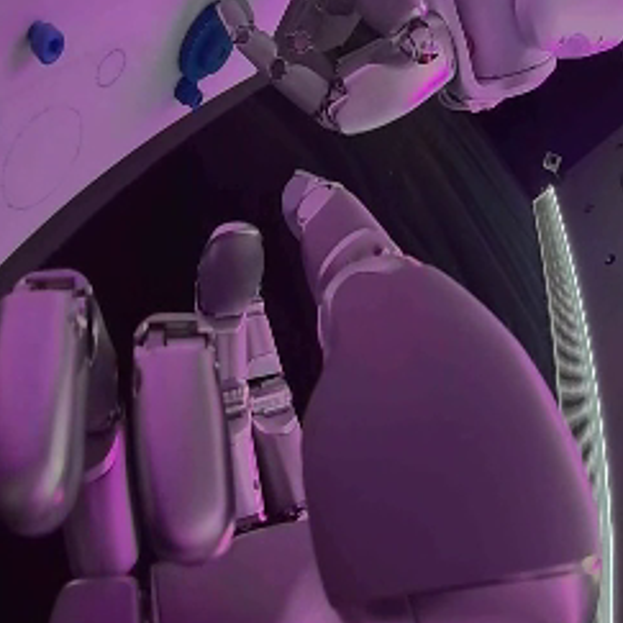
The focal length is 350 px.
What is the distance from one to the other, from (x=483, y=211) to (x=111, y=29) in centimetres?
206.3

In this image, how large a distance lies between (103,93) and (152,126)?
89 mm

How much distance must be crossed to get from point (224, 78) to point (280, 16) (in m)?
0.091

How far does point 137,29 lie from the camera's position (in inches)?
6.89

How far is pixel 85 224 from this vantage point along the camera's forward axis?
28.1 centimetres

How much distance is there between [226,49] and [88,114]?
5.01 inches

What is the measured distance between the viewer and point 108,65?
0.174 m

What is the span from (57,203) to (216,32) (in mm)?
162

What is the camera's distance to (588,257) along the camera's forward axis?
2.148 m

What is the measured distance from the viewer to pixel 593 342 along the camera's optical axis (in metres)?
1.892

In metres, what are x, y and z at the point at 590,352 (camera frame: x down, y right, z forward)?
(0.220, 1.907, 1.879)

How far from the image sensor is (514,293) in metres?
1.822

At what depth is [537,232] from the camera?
2.705 metres

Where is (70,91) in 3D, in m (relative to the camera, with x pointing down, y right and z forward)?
(-0.103, -0.142, 0.159)

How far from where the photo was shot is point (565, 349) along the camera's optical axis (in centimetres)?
202.7

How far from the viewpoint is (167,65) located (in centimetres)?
23.3

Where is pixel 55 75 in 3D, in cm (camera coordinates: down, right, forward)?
(-10.2, -13.9, 14.0)
